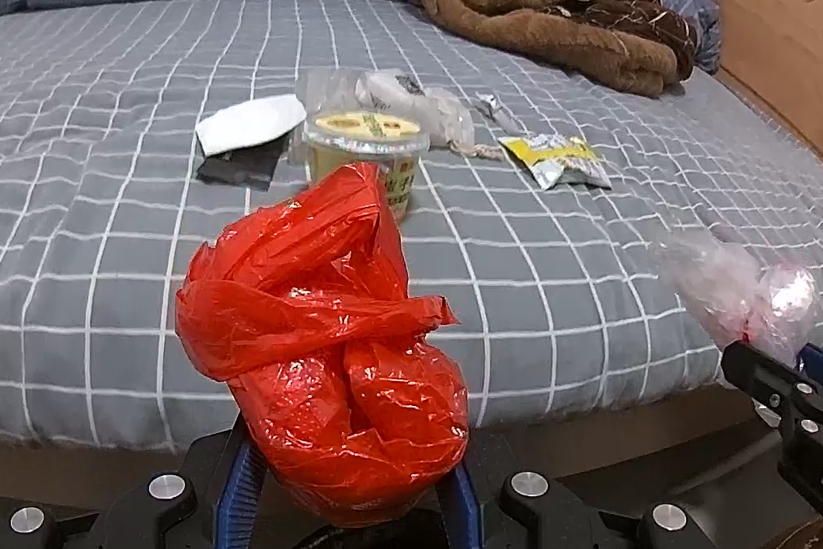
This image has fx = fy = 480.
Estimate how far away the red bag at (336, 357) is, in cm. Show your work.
Real size ≈ 4.6 cm
Opposite edges: (240, 408), (445, 302)
Size in the image = √((445 − 240)² + (408 − 302)²) = 231 px
Distance = focal length × real size ÷ size in the image = 480 × 4.6 ÷ 231 = 9.6 cm
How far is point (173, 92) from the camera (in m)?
0.46
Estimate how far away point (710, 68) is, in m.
1.00
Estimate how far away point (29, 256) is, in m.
0.28
